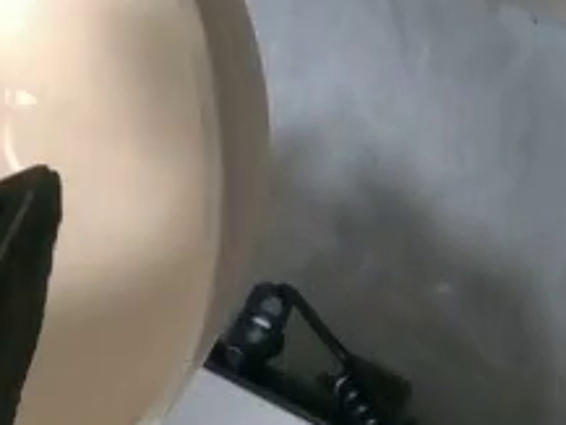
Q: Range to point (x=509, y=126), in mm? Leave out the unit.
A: 659
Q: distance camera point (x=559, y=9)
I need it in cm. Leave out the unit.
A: 53.8
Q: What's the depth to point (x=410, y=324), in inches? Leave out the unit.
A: 26.3
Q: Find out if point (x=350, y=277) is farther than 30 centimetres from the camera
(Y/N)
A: Y
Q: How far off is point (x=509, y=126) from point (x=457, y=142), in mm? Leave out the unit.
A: 42
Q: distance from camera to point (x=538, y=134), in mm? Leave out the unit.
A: 654
